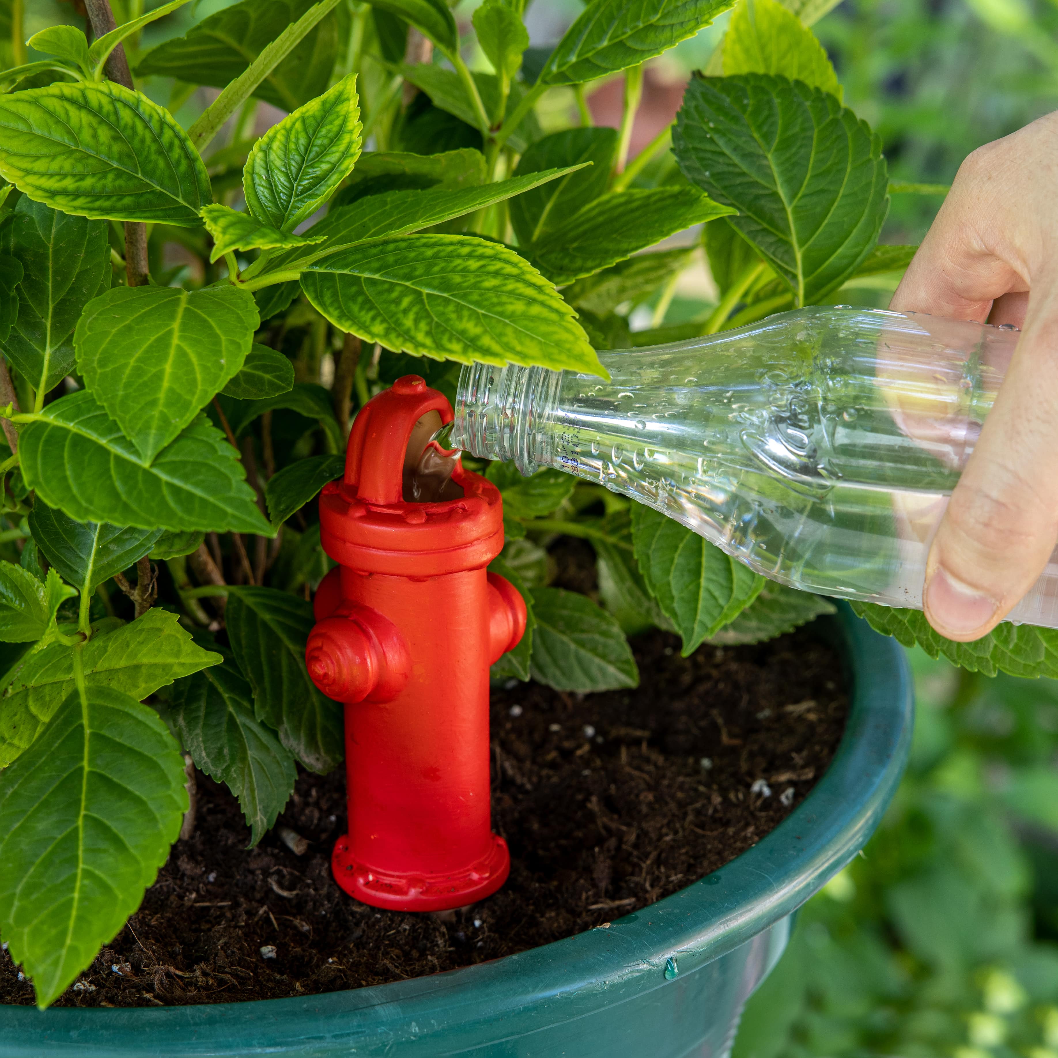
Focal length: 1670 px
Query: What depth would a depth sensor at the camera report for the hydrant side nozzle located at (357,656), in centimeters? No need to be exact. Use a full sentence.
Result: The camera is separated from the hydrant side nozzle located at (357,656) by 39cm.
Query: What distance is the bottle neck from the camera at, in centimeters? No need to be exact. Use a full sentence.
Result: Along the camera's viewing axis, the bottle neck is 40cm out.
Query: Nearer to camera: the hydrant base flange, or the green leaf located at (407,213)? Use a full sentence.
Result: Looking at the hydrant base flange and the green leaf located at (407,213), what sits nearer the lens is the green leaf.
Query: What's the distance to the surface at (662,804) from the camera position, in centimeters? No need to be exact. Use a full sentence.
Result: From where the picture was taken, the surface at (662,804) is about 49cm away.
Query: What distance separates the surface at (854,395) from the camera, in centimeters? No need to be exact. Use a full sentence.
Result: Relative to the camera, the surface at (854,395) sits at a depth of 45cm.
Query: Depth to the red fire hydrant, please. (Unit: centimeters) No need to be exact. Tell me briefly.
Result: The red fire hydrant sits 41cm from the camera.
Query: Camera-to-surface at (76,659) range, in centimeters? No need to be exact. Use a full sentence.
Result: Relative to the camera, the surface at (76,659) sits at a depth of 38cm.
